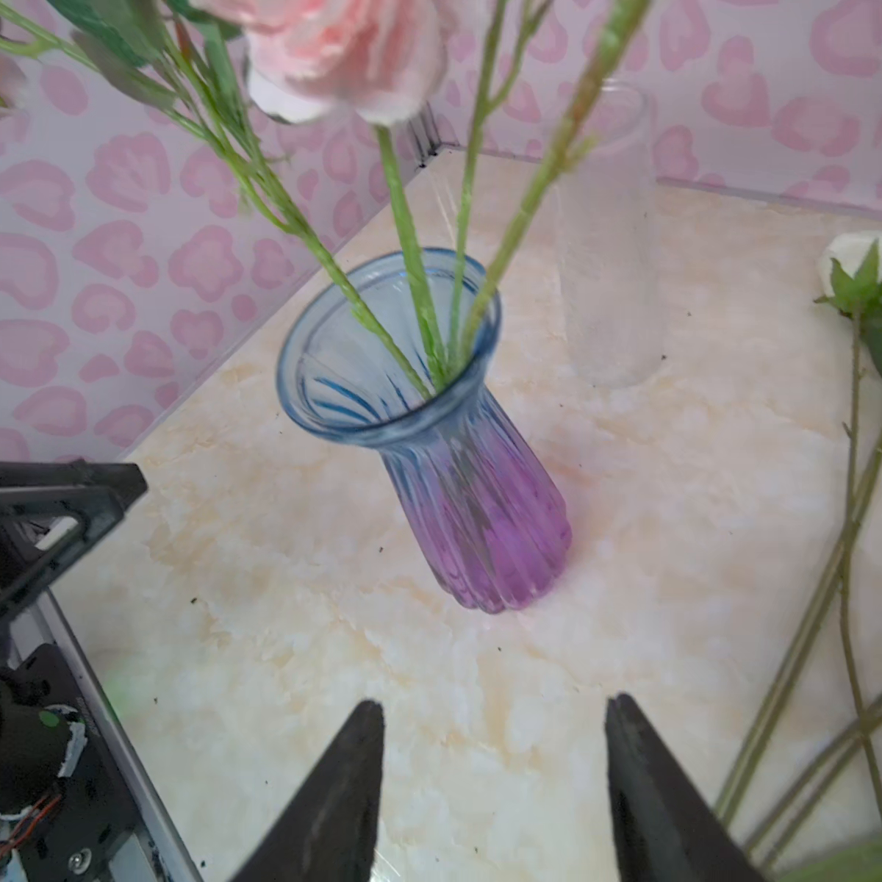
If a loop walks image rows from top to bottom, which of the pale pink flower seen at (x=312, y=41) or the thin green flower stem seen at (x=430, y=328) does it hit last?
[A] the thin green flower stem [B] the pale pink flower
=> [A] the thin green flower stem
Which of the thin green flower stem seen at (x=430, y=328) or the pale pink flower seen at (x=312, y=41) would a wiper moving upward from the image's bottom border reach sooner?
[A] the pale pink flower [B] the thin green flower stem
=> [B] the thin green flower stem
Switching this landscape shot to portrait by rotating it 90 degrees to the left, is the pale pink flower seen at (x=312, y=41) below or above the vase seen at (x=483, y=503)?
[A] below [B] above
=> [A] below
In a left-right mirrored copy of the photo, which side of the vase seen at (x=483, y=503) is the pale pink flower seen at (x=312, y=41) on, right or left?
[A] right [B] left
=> [A] right
